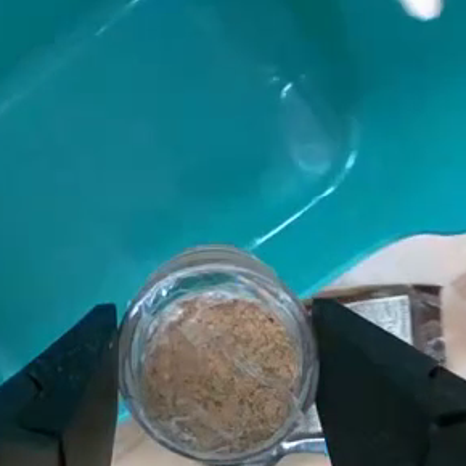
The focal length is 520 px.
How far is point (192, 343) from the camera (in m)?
0.092
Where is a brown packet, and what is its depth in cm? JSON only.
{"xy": [399, 307], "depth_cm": 26.5}
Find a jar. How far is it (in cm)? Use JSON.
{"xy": [216, 338], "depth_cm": 9.2}
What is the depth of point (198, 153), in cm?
27.5
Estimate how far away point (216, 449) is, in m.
0.092
